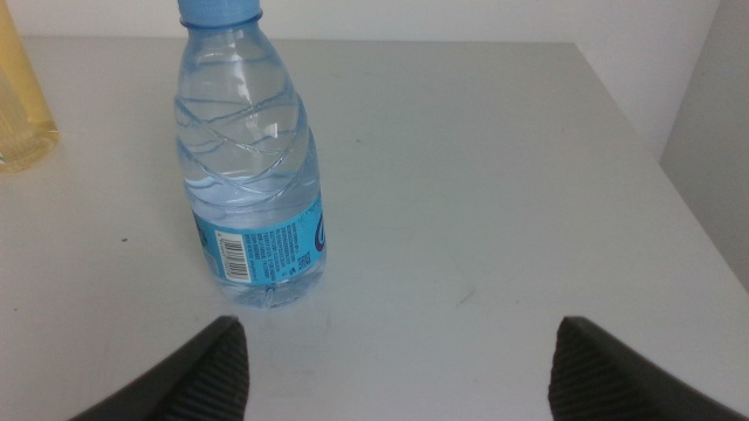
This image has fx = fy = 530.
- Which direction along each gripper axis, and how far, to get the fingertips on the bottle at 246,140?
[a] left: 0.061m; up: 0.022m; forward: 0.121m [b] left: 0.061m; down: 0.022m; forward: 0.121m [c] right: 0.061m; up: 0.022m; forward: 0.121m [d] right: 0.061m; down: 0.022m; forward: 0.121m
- a
